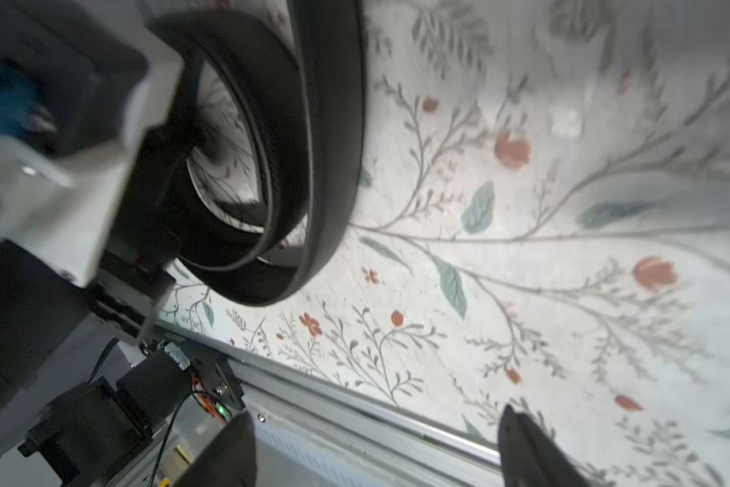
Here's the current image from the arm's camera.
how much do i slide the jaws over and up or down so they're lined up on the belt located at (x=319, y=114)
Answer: 2.5 centimeters left / 5.6 centimeters up
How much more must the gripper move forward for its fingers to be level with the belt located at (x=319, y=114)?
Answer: about 7.5 centimeters
